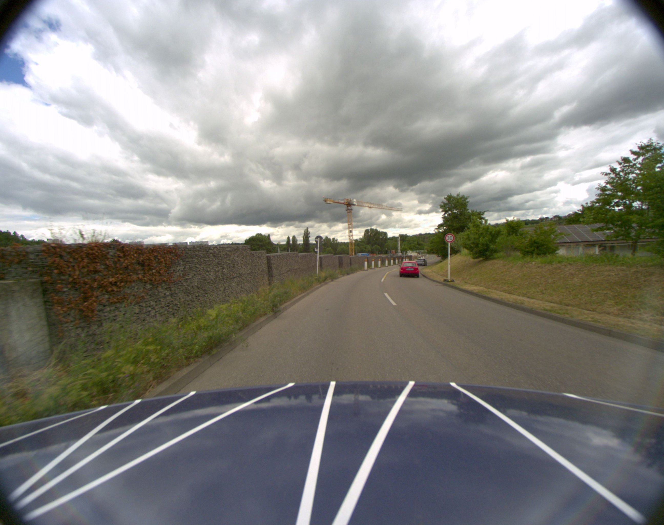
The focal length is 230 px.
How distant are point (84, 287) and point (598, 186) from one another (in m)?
15.5

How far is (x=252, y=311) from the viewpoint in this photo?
245 inches

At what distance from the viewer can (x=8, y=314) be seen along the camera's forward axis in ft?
8.83

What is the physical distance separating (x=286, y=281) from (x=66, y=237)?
8448 mm

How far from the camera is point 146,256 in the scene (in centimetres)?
433

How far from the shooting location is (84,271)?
3301 millimetres

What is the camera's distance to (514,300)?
332 inches

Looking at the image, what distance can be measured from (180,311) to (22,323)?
90.9 inches

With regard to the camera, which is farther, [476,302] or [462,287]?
[462,287]

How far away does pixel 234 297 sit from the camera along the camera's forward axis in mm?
7425

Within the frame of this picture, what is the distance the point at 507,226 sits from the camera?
20.3m

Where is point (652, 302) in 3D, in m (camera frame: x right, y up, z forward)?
(7.75, -0.91, 5.67)

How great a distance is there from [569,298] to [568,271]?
2429 mm

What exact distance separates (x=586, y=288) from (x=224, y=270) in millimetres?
11482

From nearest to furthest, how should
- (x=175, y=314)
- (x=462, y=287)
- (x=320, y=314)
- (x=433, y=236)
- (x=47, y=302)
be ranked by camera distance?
(x=47, y=302) → (x=175, y=314) → (x=320, y=314) → (x=462, y=287) → (x=433, y=236)

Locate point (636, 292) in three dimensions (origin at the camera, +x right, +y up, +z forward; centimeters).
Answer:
(810, -73, 623)

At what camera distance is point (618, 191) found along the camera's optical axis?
8.44 metres

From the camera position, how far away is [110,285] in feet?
11.9

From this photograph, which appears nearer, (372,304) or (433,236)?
(372,304)

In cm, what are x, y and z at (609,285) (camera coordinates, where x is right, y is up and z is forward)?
(839, -64, 709)

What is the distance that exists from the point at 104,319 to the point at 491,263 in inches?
733

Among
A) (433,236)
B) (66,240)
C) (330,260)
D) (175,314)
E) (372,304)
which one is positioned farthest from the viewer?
(433,236)

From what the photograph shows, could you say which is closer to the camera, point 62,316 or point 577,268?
point 62,316
